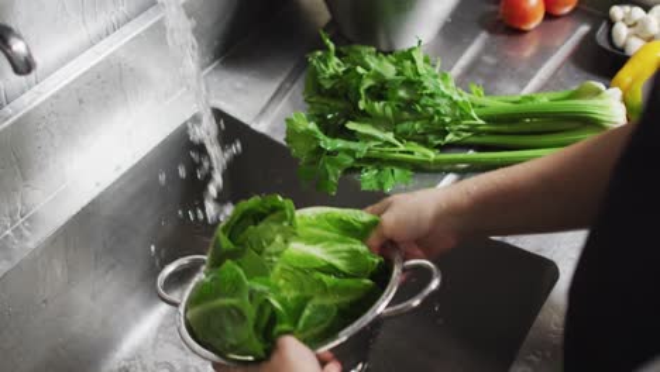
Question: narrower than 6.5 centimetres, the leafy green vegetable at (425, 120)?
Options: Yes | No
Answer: No

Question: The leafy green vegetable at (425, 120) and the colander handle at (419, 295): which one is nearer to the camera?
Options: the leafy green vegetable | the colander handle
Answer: the colander handle

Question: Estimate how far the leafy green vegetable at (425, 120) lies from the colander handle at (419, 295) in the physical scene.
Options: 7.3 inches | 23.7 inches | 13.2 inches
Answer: 13.2 inches

